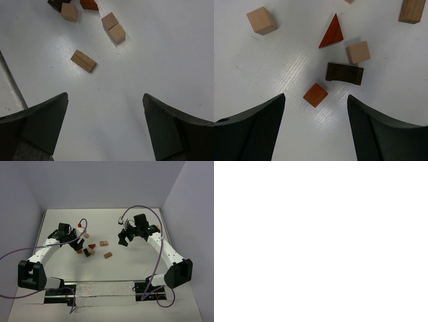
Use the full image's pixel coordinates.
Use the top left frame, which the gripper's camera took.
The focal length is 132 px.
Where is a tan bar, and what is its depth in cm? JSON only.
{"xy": [83, 60], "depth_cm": 32.3}
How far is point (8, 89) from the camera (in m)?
0.35
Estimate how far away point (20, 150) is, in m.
0.07
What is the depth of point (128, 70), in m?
0.33
